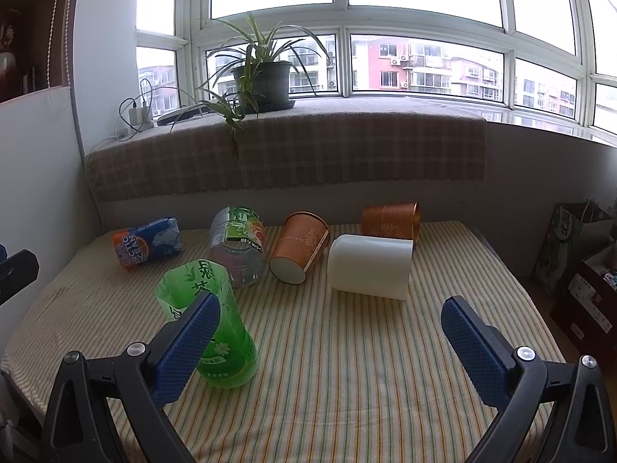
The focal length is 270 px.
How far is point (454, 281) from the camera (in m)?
0.341
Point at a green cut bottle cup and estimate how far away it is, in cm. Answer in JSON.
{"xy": [231, 334], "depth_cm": 19.5}
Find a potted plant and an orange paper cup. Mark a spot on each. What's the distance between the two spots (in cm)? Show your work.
Potted plant: pixel (263, 82), depth ~ 54.0 cm
Orange paper cup: pixel (300, 248), depth ~ 34.5 cm
Difference in the image plane ~ 35.7 cm
Depth difference = 54.0 - 34.5 = 19.5 cm
Straight-line distance = sqrt(difference in the image plane**2 + depth difference**2) = sqrt(35.7**2 + 19.5**2) = 40.7 cm
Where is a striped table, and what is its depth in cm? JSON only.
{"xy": [348, 357], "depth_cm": 25.0}
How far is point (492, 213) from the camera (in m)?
0.550
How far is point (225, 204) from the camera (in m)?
0.531
